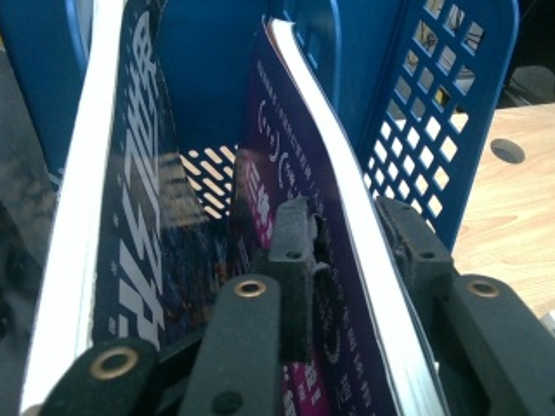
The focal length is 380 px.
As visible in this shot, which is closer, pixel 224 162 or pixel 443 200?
pixel 443 200

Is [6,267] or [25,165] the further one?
[25,165]

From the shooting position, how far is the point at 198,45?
0.677 feet

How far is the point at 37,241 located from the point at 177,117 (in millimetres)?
110

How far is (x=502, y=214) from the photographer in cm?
43.2

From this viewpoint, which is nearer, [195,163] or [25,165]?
[25,165]

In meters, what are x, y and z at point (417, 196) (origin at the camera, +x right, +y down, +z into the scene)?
(0.093, -0.007, 0.244)

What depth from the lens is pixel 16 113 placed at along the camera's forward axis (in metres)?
0.202

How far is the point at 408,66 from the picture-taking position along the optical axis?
231 millimetres

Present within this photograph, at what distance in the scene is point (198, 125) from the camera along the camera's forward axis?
24.9 centimetres

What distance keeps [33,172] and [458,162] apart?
243 millimetres

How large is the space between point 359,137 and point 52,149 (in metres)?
0.211

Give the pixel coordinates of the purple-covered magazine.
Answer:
(333, 205)

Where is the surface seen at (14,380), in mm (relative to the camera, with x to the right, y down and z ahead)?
(-125, 83, 188)

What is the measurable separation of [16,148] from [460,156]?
0.238 metres

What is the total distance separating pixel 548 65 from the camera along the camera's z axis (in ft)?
4.811

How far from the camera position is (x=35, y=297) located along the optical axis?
21.8 centimetres

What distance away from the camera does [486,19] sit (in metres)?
0.165
